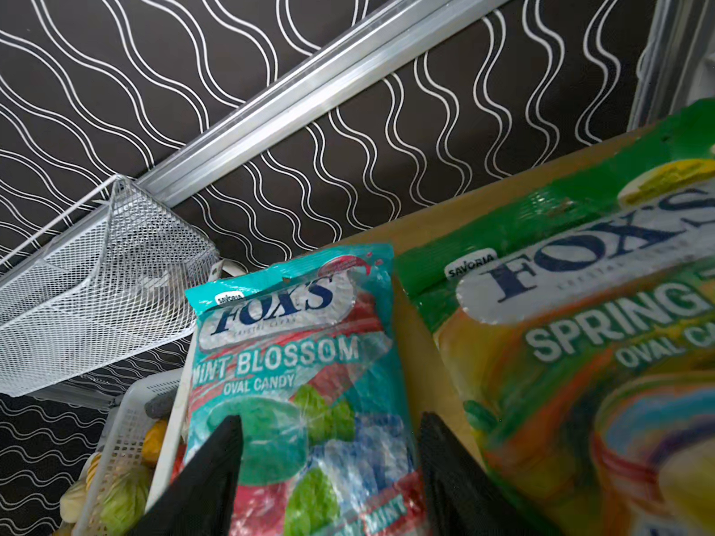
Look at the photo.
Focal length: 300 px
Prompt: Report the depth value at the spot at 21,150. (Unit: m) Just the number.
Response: 0.273

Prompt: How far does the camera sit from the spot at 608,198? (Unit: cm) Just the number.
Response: 12.8

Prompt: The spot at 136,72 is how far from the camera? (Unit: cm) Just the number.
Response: 23.2

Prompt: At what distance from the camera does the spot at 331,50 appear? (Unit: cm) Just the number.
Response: 22.0

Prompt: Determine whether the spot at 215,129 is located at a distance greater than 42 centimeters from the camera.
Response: No

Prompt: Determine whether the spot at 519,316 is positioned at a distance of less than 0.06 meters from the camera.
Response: No

